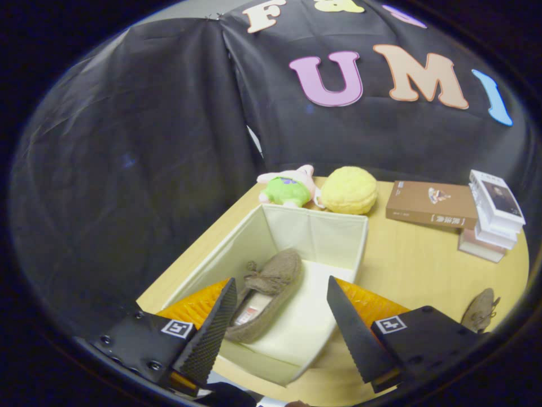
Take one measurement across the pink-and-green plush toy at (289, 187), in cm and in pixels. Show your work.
True span ≈ 17.5 cm
Edges: (261, 192), (314, 184)
Span in pixels = √((314 − 261)² + (192 − 184)²) = 54 px
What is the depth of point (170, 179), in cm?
59.6
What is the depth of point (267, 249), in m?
0.384
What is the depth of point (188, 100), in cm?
56.7
